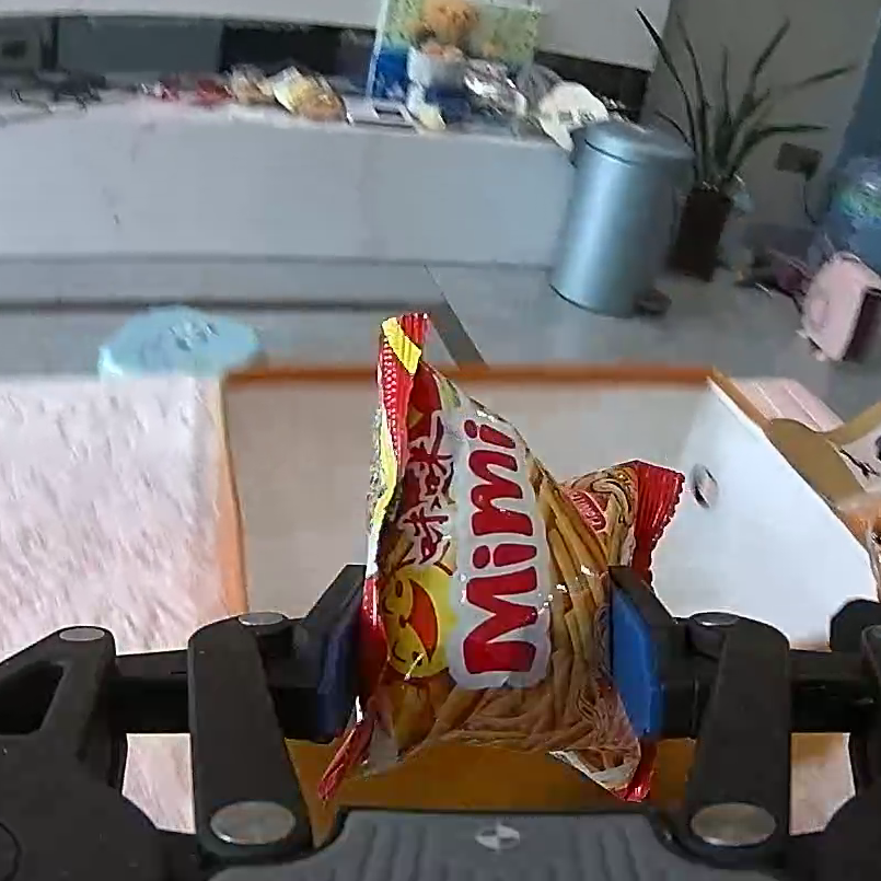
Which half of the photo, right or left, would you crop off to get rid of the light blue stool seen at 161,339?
Left
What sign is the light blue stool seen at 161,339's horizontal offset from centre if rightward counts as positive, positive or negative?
Negative
